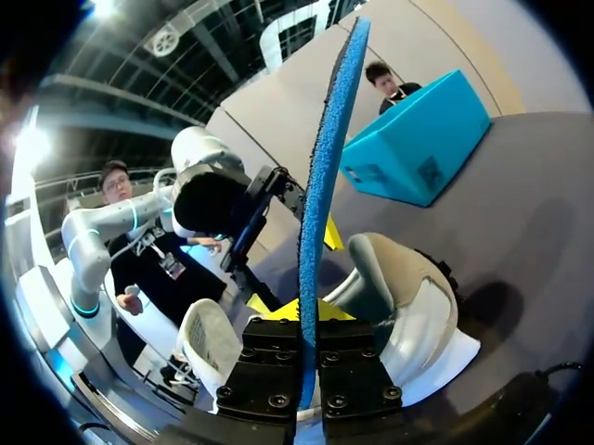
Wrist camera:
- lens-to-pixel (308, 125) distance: 1.524 m.
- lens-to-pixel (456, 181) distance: 0.249 m.
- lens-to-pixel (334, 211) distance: 0.633 m.
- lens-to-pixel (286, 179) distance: 0.185 m.
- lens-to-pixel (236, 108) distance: 1.360 m.
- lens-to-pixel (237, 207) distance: 0.202 m.
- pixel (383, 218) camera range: 0.359 m.
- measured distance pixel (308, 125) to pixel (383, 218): 1.460 m.
